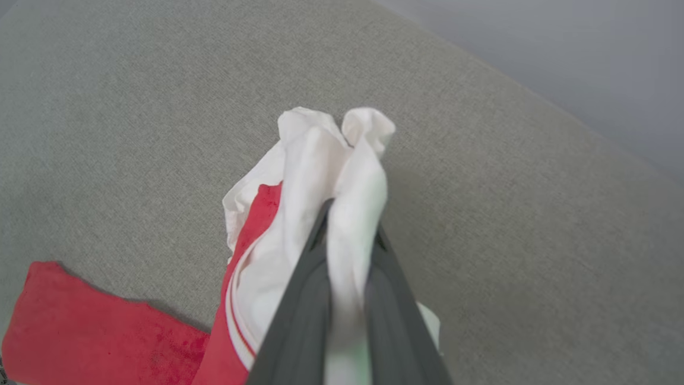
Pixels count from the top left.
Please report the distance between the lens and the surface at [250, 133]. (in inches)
9.9 inches
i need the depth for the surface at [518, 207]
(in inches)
8.5 inches
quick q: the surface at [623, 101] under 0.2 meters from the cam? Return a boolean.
false
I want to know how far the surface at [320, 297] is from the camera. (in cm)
6.5 centimeters
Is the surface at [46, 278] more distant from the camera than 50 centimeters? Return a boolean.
false
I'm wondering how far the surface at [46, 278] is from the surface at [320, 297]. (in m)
0.307 meters
